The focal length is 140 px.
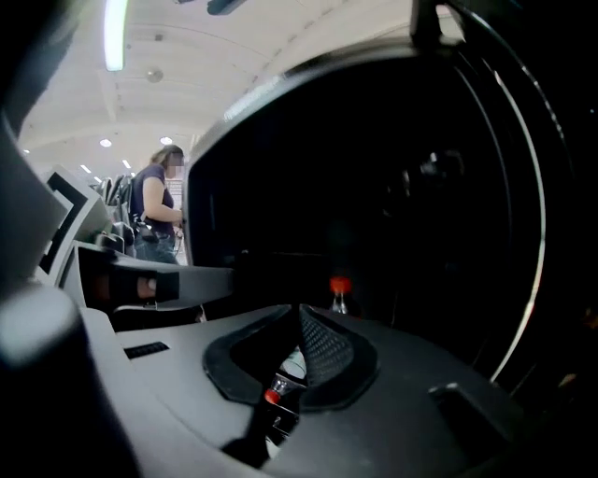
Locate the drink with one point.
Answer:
[338, 291]

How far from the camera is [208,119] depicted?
5.592 feet

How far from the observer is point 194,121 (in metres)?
1.579

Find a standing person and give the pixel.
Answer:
[155, 210]
